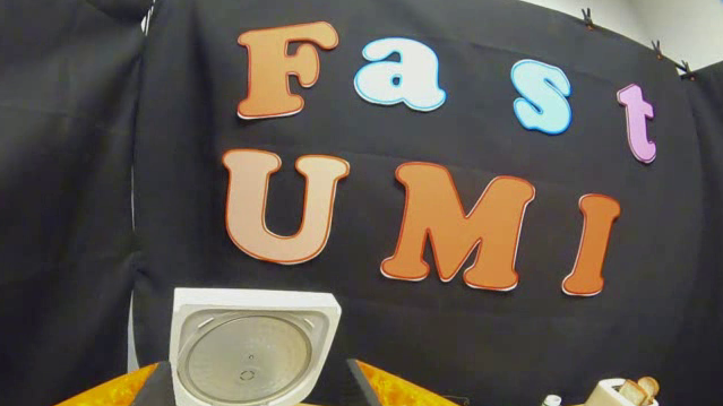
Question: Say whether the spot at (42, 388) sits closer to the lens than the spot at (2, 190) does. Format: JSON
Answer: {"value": false}

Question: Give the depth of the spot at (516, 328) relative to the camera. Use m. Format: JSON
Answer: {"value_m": 0.837}

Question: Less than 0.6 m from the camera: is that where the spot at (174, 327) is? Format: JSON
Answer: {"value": true}

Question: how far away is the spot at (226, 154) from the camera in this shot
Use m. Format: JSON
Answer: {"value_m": 0.802}

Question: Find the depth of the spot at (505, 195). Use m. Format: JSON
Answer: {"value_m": 0.837}

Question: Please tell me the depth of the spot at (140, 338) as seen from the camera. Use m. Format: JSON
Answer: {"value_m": 0.821}

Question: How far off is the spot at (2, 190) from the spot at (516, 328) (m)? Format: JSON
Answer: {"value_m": 1.193}

